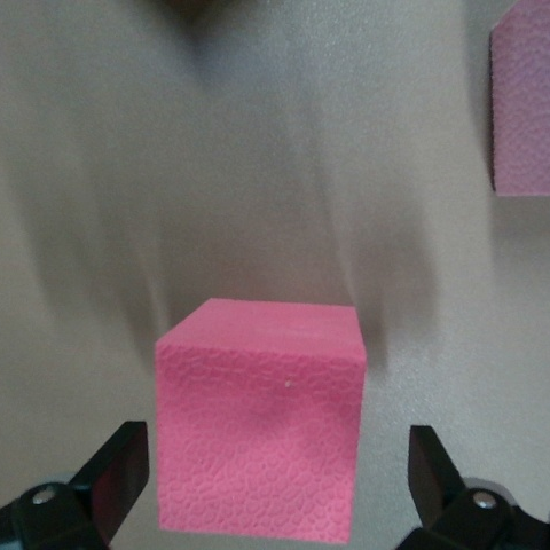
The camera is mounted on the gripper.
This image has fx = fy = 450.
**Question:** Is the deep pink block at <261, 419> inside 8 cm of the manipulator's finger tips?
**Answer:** yes

